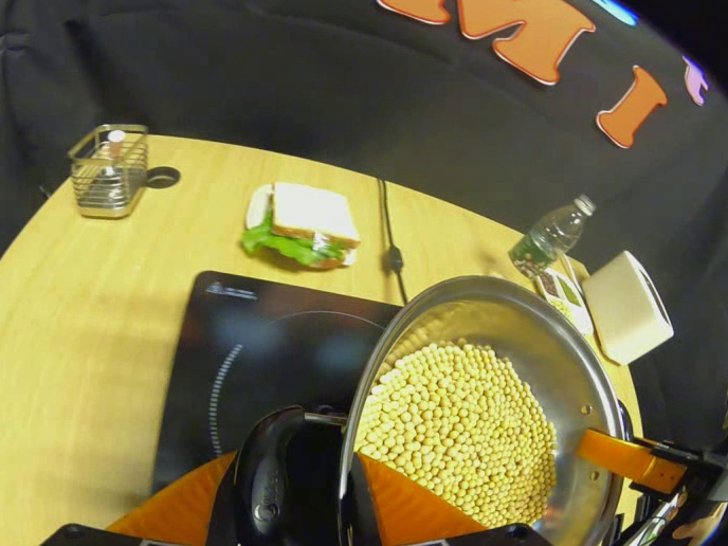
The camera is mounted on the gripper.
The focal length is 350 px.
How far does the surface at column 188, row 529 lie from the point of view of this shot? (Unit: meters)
0.061 m
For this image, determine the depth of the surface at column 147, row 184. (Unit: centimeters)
37.6 cm
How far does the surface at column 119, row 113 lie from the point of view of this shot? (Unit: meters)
0.418 m
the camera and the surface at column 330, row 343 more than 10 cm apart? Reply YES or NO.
YES
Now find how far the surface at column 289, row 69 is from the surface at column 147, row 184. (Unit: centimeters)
28.8 cm
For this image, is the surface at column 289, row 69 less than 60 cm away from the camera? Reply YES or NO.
YES
